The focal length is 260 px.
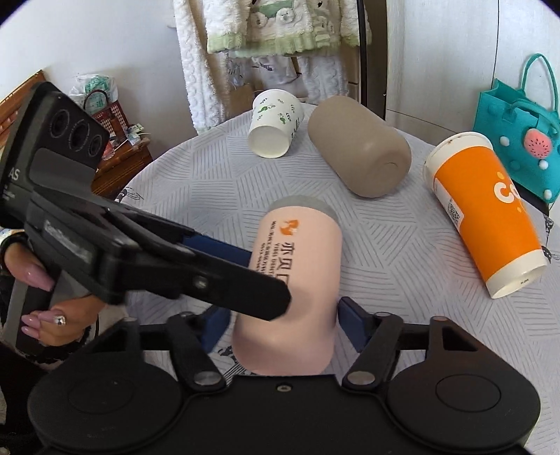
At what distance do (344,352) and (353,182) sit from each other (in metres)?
0.152

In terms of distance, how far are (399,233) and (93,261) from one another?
228 mm

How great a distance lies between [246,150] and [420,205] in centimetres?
23.5

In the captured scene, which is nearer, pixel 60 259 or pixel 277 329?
pixel 60 259

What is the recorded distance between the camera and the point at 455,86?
1.810 ft

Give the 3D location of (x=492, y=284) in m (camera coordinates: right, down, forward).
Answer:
(0.163, 0.031, 0.153)

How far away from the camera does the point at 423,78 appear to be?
23.98 inches

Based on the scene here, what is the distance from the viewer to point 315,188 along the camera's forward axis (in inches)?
10.67

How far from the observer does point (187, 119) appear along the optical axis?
129.1cm

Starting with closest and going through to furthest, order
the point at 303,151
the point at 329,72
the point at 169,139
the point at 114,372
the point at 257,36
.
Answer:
the point at 114,372 < the point at 303,151 < the point at 257,36 < the point at 329,72 < the point at 169,139

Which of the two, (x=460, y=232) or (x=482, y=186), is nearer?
(x=482, y=186)

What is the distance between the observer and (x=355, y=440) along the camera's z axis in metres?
0.038

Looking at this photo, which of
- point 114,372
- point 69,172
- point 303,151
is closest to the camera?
point 114,372

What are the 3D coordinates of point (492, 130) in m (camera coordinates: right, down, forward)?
(0.509, -0.277, 0.430)

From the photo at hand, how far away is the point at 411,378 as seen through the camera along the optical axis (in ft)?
0.167

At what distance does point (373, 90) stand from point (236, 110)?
2.166ft

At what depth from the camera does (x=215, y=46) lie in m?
0.496

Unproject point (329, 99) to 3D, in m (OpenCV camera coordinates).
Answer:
(0.052, -0.159, 0.250)

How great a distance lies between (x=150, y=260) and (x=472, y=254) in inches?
9.06

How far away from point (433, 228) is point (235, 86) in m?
1.367

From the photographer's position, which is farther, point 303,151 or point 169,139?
point 169,139

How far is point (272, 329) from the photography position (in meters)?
0.108

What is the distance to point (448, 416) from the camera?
0.037 m
